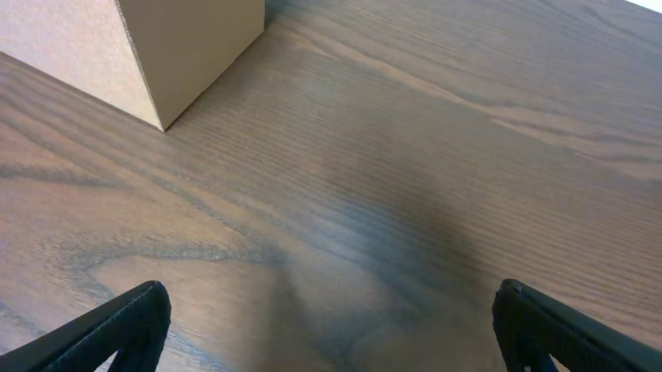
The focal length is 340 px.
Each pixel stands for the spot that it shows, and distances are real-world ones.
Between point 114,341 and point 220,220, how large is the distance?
4.97 inches

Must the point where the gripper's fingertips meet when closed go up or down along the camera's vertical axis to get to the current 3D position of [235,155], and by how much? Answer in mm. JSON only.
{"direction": "up", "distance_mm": 54}

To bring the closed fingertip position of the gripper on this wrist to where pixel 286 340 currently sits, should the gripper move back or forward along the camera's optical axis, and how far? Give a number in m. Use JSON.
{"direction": "forward", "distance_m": 0.079}

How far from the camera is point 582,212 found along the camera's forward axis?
25.3cm

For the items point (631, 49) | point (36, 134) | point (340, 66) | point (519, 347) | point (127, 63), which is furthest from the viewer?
point (631, 49)

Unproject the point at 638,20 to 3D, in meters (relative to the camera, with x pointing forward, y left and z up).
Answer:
(0.435, -0.405, 0.215)

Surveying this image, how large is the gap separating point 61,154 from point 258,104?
12.8cm

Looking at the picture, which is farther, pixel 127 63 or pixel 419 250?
pixel 419 250

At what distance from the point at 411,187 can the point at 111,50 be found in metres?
0.198

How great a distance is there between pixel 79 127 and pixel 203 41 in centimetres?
9.7

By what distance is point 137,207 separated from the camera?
196 mm

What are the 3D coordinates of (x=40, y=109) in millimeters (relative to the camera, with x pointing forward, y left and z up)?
(217, 187, 49)

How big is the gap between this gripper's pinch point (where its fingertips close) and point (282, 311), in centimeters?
9.6

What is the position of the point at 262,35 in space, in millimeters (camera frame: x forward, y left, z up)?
(292, 57, 130)

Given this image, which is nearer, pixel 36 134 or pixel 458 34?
pixel 36 134

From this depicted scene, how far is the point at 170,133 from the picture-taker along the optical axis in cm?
22.5

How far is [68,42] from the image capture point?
0.188 m

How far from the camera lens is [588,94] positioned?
332 millimetres

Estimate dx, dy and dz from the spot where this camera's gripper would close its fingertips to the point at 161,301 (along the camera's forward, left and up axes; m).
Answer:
(0.000, 0.047, 0.002)

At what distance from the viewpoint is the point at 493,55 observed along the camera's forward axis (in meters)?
0.339

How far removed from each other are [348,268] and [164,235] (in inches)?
4.22

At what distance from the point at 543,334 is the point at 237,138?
20.5cm

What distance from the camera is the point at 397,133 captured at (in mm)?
261

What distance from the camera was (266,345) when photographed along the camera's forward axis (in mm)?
171

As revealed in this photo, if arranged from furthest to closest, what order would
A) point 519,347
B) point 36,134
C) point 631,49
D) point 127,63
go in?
1. point 631,49
2. point 36,134
3. point 127,63
4. point 519,347

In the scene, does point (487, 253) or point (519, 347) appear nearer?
point (519, 347)

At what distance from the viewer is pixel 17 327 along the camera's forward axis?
0.157m
